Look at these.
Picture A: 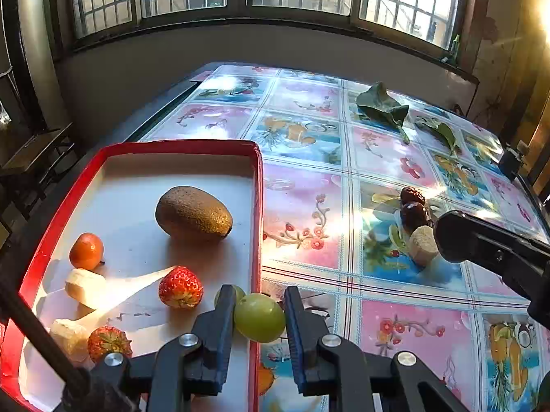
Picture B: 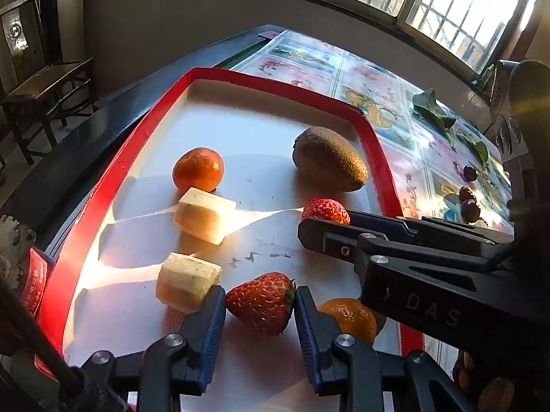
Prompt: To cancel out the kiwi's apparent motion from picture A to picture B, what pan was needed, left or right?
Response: right

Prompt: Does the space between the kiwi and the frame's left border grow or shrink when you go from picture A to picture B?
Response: grow

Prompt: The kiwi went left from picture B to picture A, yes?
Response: yes

